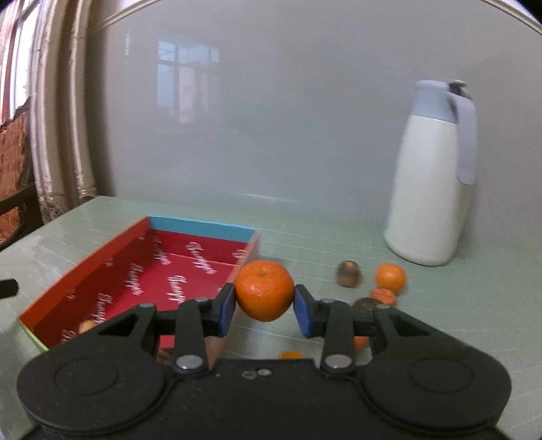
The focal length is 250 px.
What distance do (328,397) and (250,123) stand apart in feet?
1.599

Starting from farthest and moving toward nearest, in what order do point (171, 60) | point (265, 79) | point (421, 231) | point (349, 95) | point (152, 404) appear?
point (171, 60) > point (265, 79) > point (349, 95) > point (421, 231) > point (152, 404)

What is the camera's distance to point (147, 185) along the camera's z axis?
2.007 ft

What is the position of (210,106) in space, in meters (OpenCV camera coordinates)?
(-0.114, -0.258, 0.473)

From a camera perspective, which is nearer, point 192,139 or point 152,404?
point 152,404

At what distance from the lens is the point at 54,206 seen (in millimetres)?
549

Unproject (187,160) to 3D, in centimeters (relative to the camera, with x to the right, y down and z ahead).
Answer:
(-17.7, -15.7, 54.2)

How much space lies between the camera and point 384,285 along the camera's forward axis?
10.44 inches

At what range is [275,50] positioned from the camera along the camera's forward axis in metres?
0.388

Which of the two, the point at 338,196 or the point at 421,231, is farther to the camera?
the point at 338,196

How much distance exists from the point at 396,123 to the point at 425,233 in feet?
0.671

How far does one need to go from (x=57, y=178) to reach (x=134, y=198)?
0.880ft

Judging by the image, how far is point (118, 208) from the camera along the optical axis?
52.3 cm

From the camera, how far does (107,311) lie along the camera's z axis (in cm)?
23.7

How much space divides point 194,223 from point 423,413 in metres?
0.320

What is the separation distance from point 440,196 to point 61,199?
891 millimetres

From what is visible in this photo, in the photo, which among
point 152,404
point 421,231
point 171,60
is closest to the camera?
point 152,404

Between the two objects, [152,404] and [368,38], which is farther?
[368,38]

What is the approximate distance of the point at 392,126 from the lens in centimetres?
38.0

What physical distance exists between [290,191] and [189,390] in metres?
0.466

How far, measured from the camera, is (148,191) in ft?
2.026

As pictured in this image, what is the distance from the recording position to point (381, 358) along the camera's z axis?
2.15 inches

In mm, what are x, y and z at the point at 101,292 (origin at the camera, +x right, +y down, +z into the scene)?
(-196, 76, 251)
